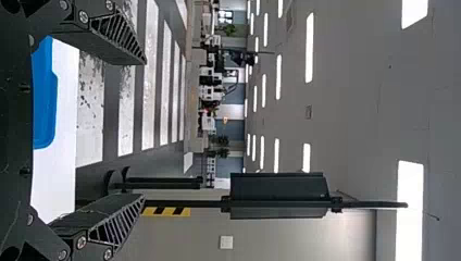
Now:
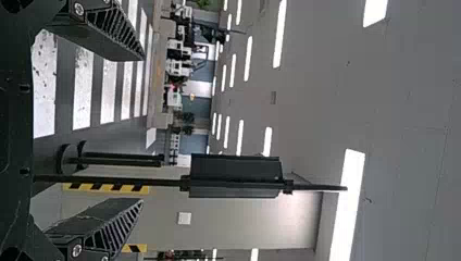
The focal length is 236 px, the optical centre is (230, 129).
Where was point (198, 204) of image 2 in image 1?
[240, 227]
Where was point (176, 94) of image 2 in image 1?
[210, 118]
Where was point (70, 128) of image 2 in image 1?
[115, 155]
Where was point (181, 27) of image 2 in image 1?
[211, 55]
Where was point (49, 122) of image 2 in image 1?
[98, 150]
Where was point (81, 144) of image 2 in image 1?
[124, 170]
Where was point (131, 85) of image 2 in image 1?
[168, 112]
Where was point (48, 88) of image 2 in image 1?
[97, 119]
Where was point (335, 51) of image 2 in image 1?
[372, 58]
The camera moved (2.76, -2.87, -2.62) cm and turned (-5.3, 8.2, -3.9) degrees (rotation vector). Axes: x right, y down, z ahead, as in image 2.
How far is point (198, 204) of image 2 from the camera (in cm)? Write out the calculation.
In image 1: (240, 227)
Lens distortion: small
Without the rotation = (240, 227) rotated by (5.3, -8.2, 3.9) degrees = (201, 202)
Shift in x = 201 - 198 = 3 px, too small to triangulate
Estimated depth ≈ 242.6 cm
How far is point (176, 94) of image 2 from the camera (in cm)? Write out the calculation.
In image 1: (210, 118)
Lens distortion: small
Without the rotation = (210, 118) rotated by (5.3, -8.2, 3.9) degrees = (177, 93)
Shift in x = 177 - 176 = 1 px, too small to triangulate
Estimated depth ≈ 914.1 cm
